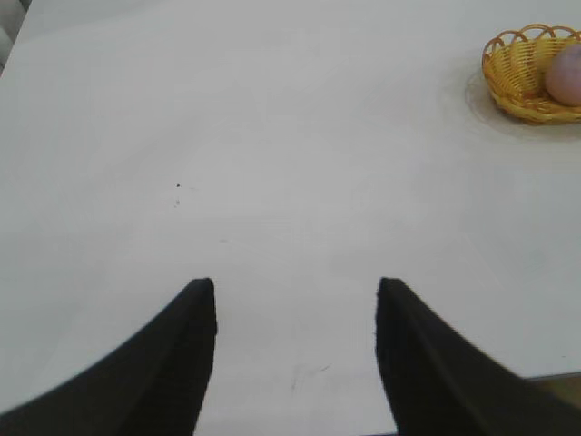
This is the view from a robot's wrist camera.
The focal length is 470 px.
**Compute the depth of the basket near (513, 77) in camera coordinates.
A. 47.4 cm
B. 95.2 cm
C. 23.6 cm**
A

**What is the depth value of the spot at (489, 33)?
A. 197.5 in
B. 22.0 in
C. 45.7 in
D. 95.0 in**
B

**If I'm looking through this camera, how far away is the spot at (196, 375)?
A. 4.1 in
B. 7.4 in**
A

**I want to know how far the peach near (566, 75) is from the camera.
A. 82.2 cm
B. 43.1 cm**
B

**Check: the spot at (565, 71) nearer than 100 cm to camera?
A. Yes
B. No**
A

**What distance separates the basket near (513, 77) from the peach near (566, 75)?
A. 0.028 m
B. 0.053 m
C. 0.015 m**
B

